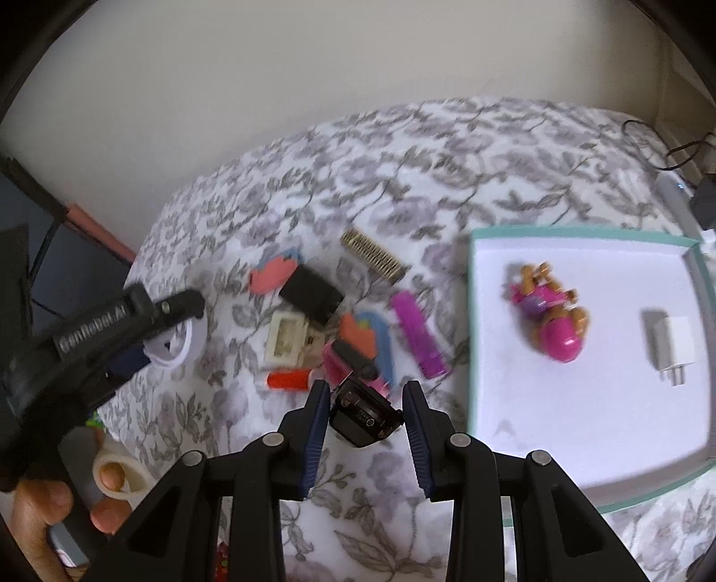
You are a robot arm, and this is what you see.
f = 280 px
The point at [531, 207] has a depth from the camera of 236 mm.
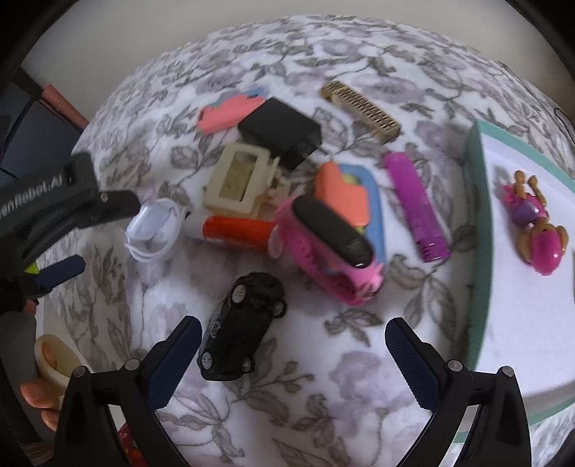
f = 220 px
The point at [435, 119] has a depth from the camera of 145 mm.
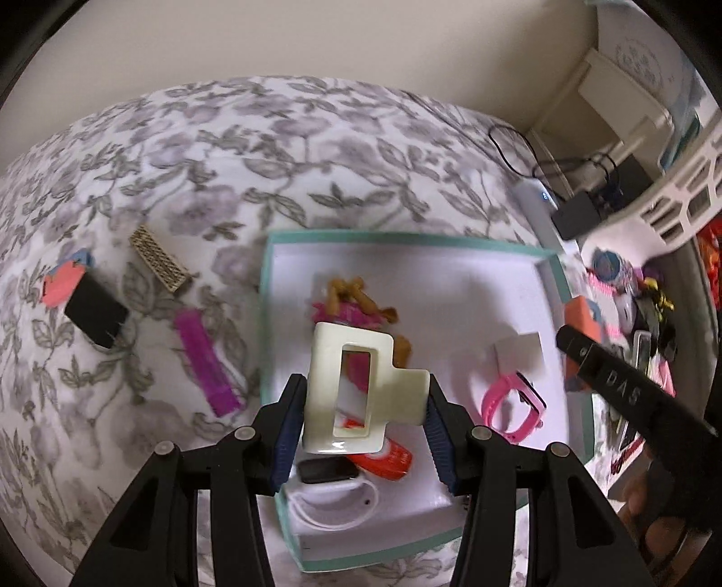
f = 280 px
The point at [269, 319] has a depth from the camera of 178 mm.
